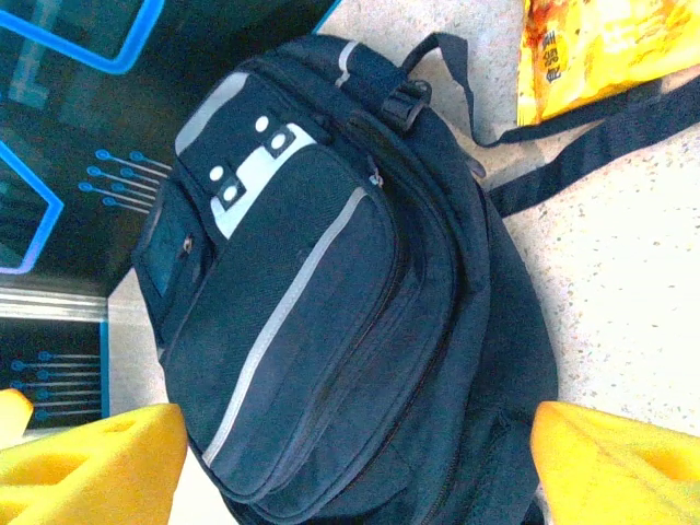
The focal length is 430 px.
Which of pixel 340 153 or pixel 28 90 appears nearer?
pixel 340 153

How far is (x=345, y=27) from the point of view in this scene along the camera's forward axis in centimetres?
46.1

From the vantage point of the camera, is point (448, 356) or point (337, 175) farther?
point (337, 175)

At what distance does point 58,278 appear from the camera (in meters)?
0.81

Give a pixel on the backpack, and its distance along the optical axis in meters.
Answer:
[328,306], 0.245 meters

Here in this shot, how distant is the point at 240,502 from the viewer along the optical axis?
0.30m

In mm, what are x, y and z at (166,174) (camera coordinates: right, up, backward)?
(-283, 141, -652)

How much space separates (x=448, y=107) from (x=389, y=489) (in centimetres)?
28.0

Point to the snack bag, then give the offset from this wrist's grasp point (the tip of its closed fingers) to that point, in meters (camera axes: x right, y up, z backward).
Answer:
(602,49), offset (0.144, 0.161, -0.153)

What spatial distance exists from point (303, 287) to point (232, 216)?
4.91 inches

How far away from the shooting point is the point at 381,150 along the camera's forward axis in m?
0.28

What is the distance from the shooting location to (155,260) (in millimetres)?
454

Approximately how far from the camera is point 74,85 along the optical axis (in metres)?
0.51

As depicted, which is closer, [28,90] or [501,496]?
[501,496]

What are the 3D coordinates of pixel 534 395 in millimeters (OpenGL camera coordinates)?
(102, -72, -238)

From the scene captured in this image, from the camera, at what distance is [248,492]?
28.9cm

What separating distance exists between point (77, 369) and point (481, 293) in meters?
0.86

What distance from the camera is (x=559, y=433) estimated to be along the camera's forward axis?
0.268 feet

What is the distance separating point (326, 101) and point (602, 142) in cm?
20.6
